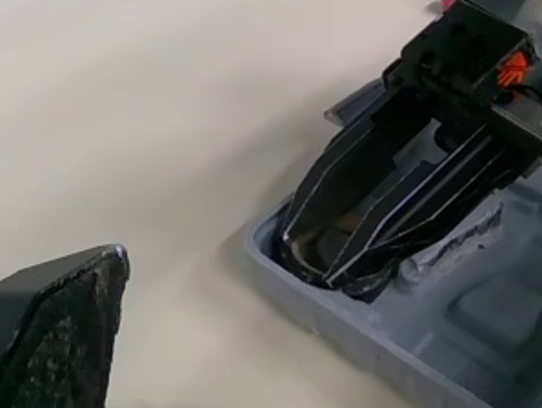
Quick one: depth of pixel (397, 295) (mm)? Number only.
256

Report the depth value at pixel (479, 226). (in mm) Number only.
273

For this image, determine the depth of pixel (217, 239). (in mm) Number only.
282

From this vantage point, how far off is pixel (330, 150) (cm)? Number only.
26.9

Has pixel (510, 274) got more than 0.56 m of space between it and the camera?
nope

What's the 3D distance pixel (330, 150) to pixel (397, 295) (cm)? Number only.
5.9

